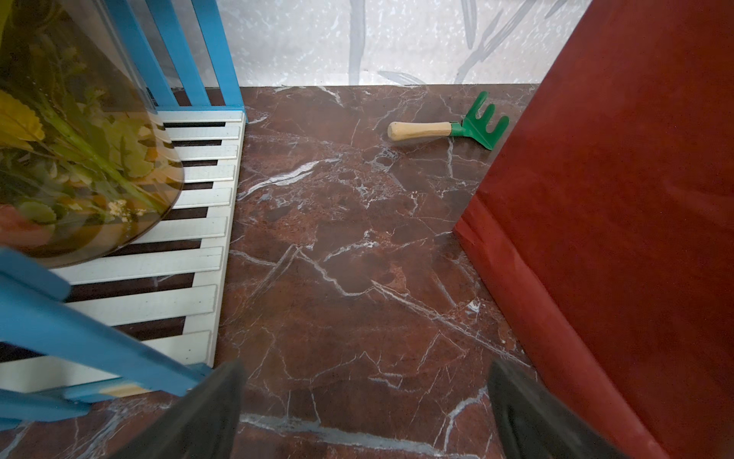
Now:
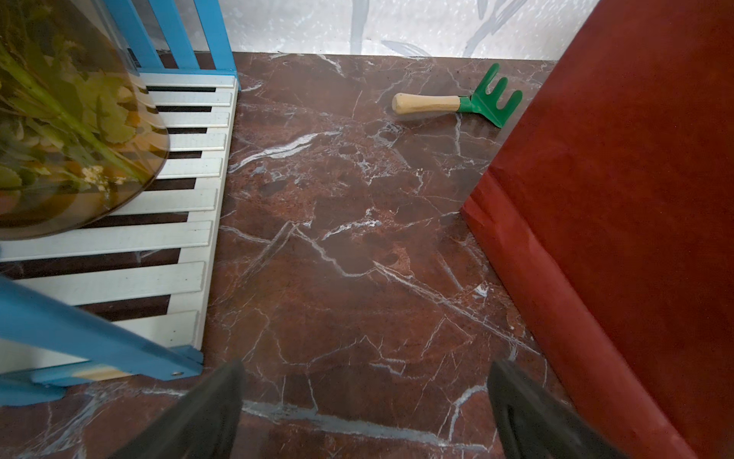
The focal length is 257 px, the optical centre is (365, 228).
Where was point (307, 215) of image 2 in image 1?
[310, 238]
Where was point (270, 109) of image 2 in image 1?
[275, 139]
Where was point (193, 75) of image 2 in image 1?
[205, 111]
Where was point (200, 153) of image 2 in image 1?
[211, 183]
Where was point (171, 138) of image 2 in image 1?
[185, 170]
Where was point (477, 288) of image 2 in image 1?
[470, 304]
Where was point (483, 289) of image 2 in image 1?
[475, 305]
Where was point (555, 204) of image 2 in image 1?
[533, 227]
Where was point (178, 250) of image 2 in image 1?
[192, 275]
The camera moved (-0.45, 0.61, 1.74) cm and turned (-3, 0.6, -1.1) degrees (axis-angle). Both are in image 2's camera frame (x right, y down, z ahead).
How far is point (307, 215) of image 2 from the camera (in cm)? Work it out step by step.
Match in image 1: (310, 238)
Lens distortion: small
With the camera's turn undone = (310, 238) rotated by (3, -0.6, 1.1) degrees = (307, 223)
Disparity in y = 223 − 215 = 8 px, too small to triangulate
Depth ≈ 23.0 cm
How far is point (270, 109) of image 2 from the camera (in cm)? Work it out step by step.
Match in image 1: (275, 139)
Lens distortion: small, but non-square pixels can throw off triangulation
Depth ≈ 29.9 cm
